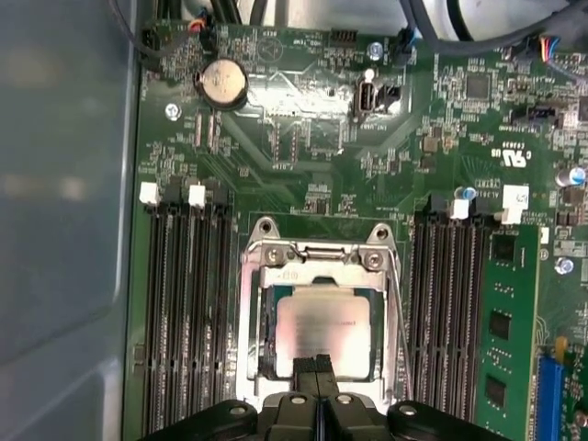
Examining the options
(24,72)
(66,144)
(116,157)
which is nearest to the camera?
(24,72)

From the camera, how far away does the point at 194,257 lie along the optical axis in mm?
170

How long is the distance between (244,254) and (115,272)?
0.189 feet

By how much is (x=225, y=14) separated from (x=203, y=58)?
3.0 centimetres

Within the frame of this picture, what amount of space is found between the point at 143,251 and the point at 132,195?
0.088ft

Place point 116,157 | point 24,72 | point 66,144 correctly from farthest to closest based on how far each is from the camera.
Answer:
point 116,157 > point 66,144 > point 24,72

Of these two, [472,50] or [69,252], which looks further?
[472,50]

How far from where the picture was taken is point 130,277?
17.0 cm

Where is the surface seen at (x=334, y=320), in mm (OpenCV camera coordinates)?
(20, 44, 166)

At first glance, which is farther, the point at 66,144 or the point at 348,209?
the point at 348,209

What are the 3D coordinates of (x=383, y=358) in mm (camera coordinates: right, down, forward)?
(44, 64, 173)

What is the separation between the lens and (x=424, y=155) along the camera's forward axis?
0.176m

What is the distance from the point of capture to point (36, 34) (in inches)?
4.08

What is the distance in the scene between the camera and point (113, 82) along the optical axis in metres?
0.151

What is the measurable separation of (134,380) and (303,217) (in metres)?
0.110

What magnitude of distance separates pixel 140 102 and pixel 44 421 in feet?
0.437

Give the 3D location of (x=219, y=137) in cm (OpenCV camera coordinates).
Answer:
(-3.4, -4.1, 17.2)

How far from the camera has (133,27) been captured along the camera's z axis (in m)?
0.162

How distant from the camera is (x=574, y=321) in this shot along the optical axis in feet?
0.589

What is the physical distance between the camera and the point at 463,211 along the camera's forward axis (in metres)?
0.158

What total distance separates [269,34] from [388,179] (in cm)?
9.0

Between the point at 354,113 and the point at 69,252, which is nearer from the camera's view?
the point at 69,252

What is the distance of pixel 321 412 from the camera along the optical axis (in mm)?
112
